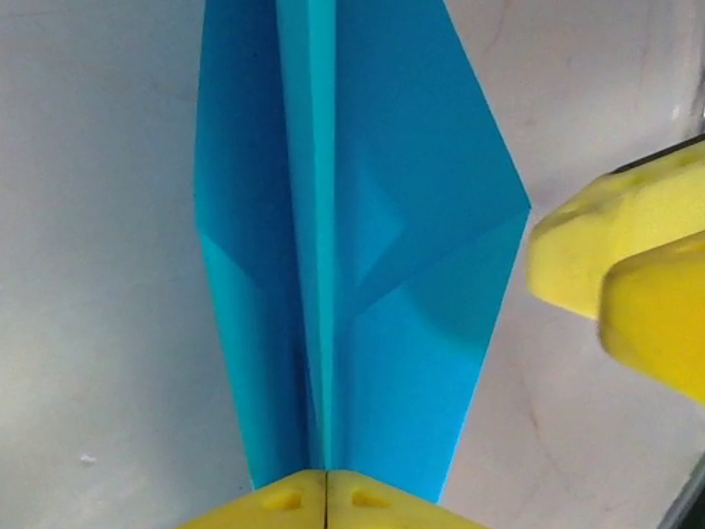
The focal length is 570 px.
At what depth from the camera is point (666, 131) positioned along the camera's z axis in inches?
11.13

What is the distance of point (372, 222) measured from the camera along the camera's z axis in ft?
0.303

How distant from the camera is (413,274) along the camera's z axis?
0.300 feet

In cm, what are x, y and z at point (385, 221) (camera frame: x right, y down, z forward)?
(0.5, -0.7, 9.2)

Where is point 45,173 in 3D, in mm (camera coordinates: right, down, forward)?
(-54, -16, 97)

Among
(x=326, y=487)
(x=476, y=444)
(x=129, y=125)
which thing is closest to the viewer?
(x=326, y=487)

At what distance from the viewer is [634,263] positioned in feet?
0.288

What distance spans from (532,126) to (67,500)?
178mm

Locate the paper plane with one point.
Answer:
[353, 218]

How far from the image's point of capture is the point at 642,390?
28.3 cm

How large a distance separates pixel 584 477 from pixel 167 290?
0.209 meters

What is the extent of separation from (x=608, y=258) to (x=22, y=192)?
11.6cm

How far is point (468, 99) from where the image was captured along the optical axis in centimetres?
9.4

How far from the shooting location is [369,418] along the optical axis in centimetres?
9.4

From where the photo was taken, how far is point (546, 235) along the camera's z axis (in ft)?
0.408

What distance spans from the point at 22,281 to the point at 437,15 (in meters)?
0.083

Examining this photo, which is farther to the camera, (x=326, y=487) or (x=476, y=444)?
(x=476, y=444)

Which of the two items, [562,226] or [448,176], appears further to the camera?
[562,226]
